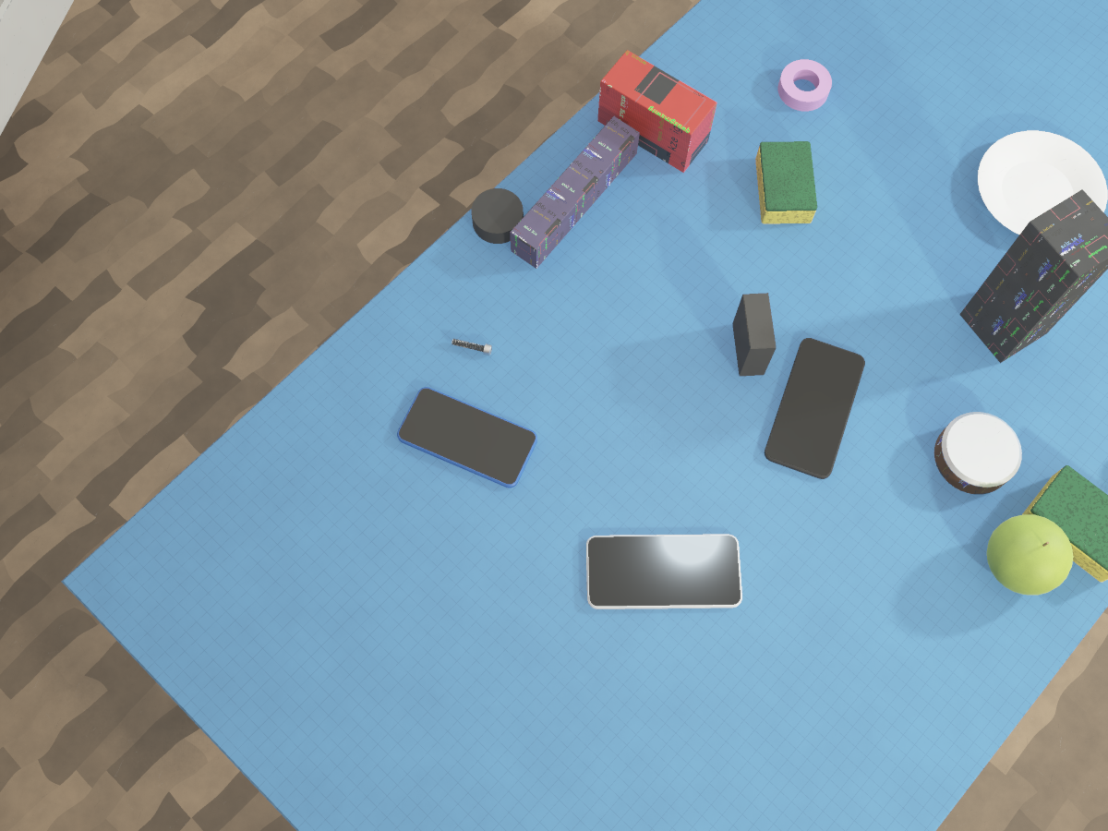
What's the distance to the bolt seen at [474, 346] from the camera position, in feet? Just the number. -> 4.3
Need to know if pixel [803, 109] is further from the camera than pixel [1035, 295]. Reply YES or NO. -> YES
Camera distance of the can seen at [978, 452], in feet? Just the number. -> 4.1
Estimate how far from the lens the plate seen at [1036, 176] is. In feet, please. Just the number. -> 4.6
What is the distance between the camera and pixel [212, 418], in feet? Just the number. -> 6.5
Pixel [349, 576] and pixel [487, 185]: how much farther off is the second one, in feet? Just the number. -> 2.9
